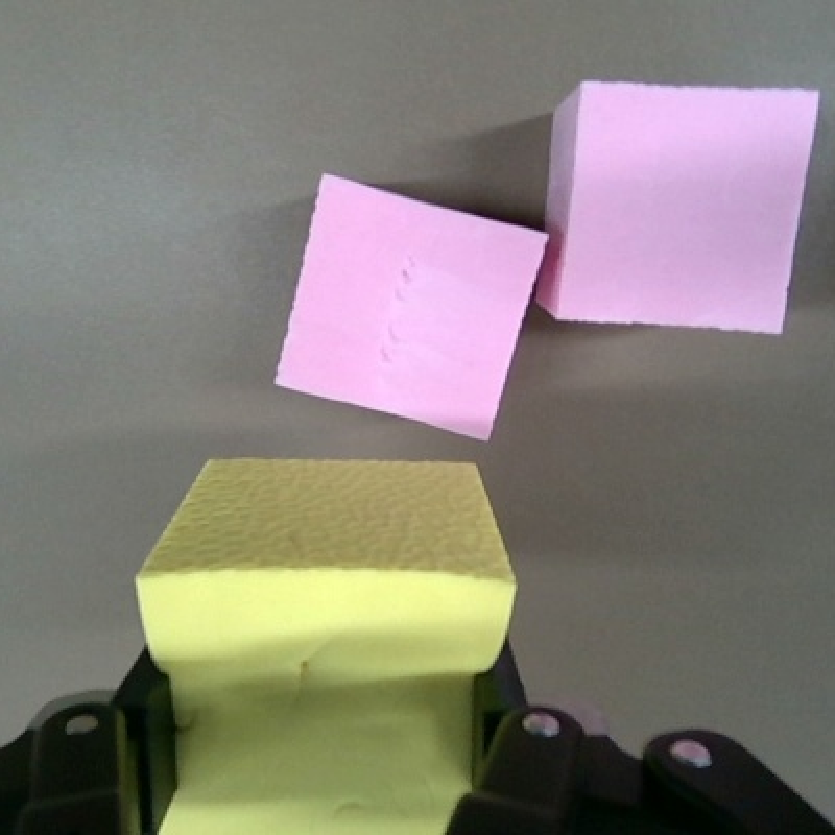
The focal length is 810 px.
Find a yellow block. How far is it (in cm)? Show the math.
Position in the image: (326, 602)
Endpoints: (159, 663), (489, 663)
Size in the image = 489 - 159 = 330 px
Physical size ≈ 5.4 cm
Distance = focal length · physical size / size in the image = 810 · 5.4 / 330 = 13.3 cm
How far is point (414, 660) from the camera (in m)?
0.131
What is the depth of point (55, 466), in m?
0.308
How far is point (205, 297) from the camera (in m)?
0.289
